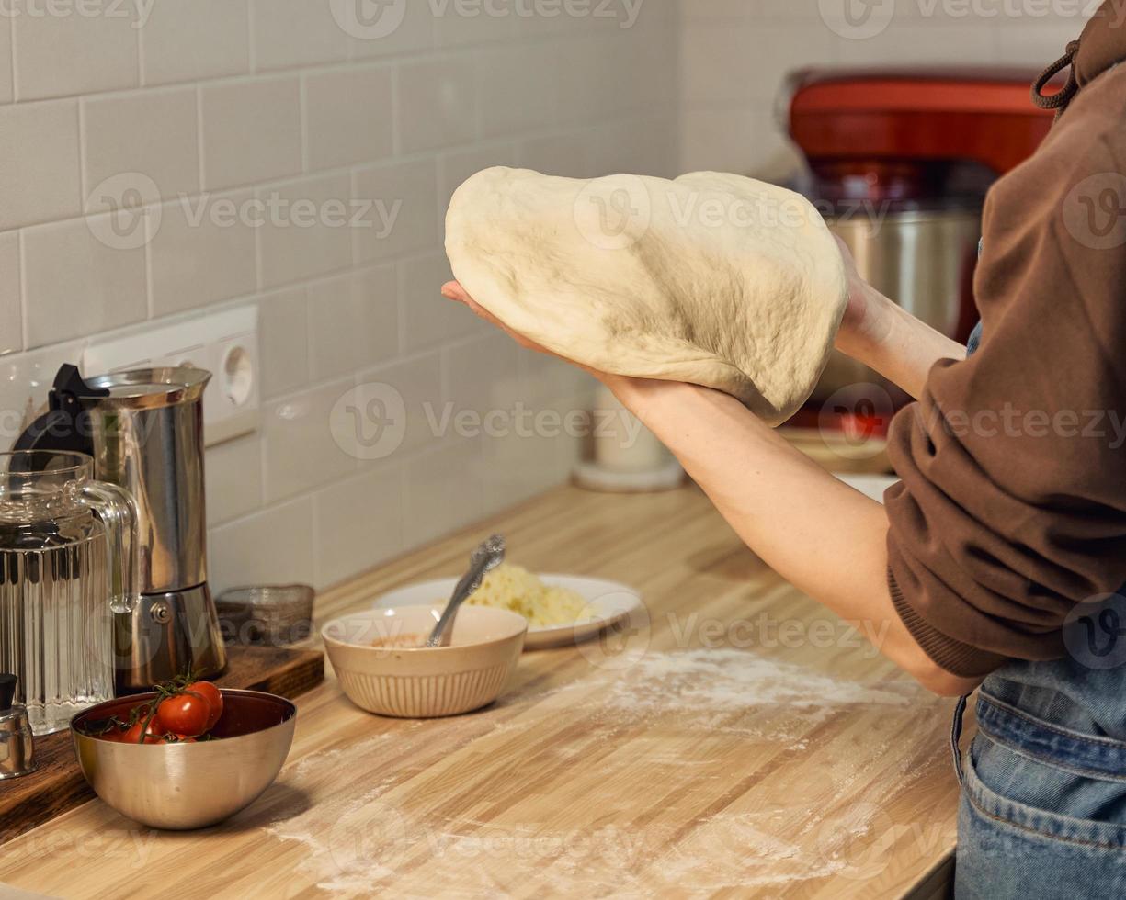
Depth-wise, which is further back, the red stand mixer or the pizza dough?
The red stand mixer
Looking at this picture, how long is the pizza dough? Round it.
0.3 m
Need depth of the metal bowl at (188, 766) from the camera. Round it.
1.5 m
Actual length of the stainless steel moka pot, please. Round it.
0.2 m
